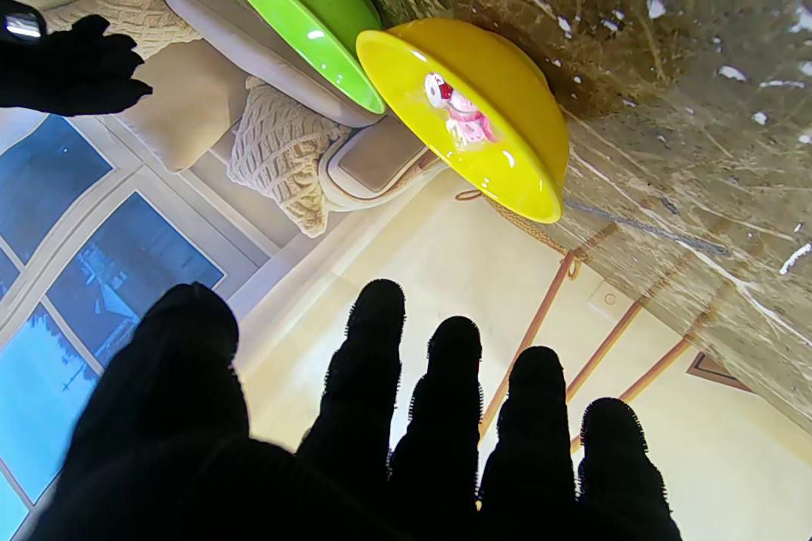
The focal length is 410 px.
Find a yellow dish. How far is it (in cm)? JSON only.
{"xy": [477, 66], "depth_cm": 17.4}
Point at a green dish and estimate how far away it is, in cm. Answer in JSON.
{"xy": [319, 25], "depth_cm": 24.2}
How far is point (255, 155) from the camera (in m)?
0.622
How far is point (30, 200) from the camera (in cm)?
65.4
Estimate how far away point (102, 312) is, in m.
0.588
